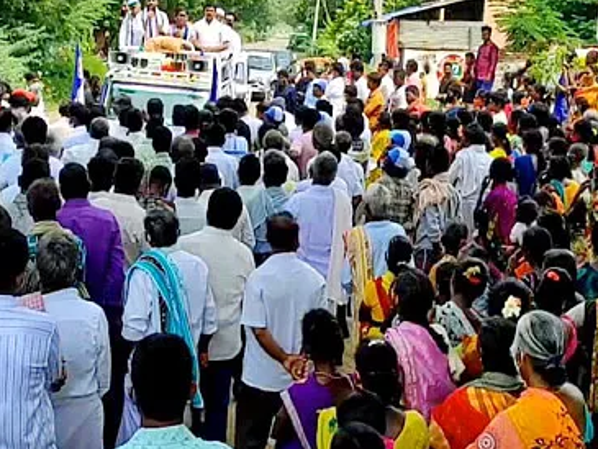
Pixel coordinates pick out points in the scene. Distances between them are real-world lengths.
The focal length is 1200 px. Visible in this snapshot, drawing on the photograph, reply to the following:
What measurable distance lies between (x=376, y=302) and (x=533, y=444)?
7.81ft

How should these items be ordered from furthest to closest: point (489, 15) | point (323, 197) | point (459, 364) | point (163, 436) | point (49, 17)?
1. point (489, 15)
2. point (49, 17)
3. point (323, 197)
4. point (459, 364)
5. point (163, 436)

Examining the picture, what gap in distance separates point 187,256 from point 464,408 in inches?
78.1

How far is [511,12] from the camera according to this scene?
124 ft

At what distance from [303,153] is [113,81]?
5865 millimetres

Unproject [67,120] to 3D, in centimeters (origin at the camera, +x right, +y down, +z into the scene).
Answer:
(-218, -98, 1121)

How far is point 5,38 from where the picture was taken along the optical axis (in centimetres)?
2490

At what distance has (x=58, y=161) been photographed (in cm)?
871

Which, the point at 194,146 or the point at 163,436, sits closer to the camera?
the point at 163,436

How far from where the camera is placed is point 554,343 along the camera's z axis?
438 cm

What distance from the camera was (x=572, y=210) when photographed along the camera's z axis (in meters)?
8.34

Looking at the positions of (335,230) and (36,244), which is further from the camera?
(335,230)

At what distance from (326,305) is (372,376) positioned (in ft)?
7.83

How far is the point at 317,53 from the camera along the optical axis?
4571 cm

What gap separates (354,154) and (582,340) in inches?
272

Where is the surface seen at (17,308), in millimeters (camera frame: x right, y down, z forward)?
(-1046, 313, 4398)

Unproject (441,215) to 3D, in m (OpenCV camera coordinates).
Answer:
(1.04, -0.07, 8.78)

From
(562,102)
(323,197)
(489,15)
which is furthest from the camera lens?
(489,15)

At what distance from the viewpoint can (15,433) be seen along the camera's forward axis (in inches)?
173

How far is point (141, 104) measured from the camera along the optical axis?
53.2ft

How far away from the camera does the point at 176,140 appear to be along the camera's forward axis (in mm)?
8836

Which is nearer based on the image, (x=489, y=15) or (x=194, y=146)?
(x=194, y=146)

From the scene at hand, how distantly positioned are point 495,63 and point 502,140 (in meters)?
8.71
